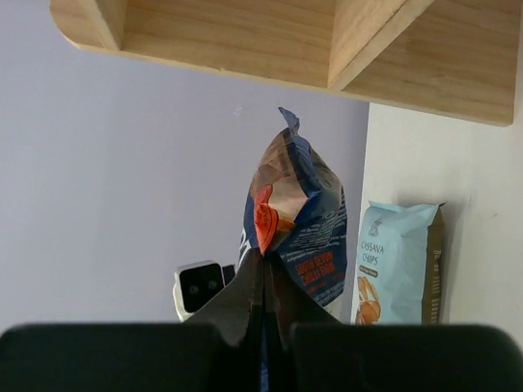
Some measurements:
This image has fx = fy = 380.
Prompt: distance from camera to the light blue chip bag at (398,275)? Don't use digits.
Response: Forty-eight centimetres

